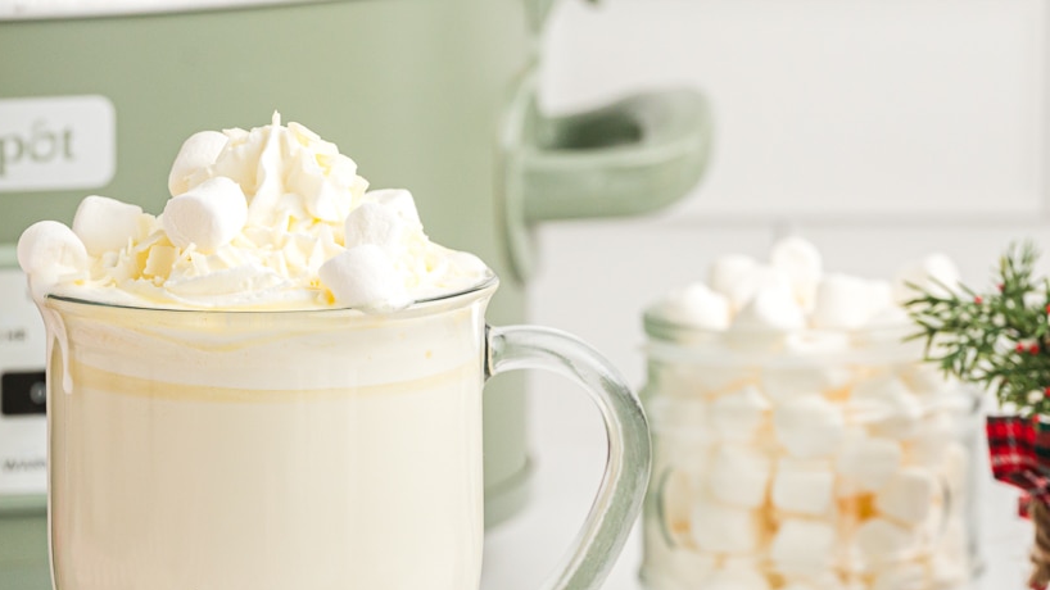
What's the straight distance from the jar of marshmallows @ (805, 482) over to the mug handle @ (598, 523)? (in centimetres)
13.2cm
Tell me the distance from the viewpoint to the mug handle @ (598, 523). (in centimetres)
69.2cm
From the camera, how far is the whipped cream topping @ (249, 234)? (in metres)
0.640m
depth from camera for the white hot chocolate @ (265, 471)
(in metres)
0.635m
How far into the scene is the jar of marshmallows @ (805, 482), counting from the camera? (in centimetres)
80.7cm
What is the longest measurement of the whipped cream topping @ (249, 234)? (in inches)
3.6in
